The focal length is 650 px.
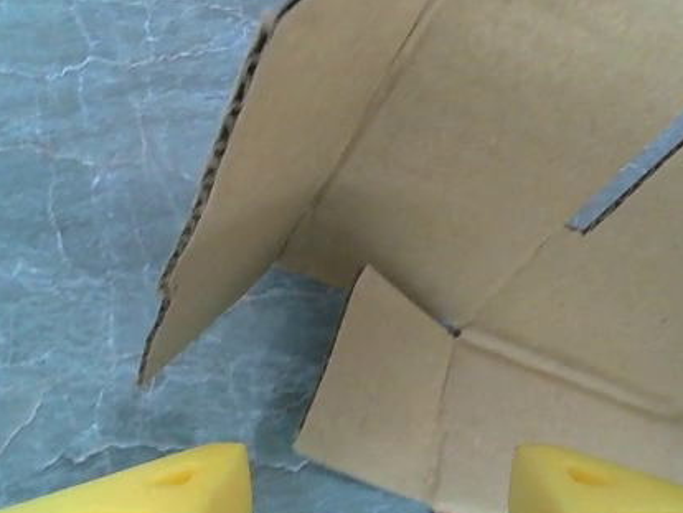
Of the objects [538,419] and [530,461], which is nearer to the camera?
[530,461]

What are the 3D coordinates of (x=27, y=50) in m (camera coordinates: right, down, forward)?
(-0.082, -0.054, 0.170)

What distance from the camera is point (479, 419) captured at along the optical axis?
164mm

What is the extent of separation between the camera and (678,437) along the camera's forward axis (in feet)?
0.529

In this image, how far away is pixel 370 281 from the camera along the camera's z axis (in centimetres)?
16.6

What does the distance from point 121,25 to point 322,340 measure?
103 mm

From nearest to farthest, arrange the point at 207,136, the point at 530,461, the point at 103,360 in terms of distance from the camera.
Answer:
the point at 530,461 < the point at 103,360 < the point at 207,136

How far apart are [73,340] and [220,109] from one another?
2.86 inches

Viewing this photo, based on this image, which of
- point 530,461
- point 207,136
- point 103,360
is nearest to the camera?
point 530,461

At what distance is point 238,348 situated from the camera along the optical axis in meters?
0.165

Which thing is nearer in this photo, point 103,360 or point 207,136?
point 103,360

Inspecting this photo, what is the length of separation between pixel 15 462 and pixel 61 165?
0.231ft

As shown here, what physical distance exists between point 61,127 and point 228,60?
0.049m

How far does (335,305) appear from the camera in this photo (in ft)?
0.578

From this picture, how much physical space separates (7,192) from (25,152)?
0.037 feet

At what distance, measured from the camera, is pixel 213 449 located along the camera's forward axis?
0.089m

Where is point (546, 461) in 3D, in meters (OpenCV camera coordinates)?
(0.026, 0.026, 0.083)

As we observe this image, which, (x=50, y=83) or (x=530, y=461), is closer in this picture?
(x=530, y=461)

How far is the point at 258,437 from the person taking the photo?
16.1 centimetres

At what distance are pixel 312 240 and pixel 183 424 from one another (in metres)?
0.054

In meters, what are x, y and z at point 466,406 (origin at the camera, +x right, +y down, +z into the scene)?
(0.032, 0.038, 0.165)

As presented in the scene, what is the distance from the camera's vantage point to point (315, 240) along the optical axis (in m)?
0.164

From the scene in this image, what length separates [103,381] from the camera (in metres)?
0.154
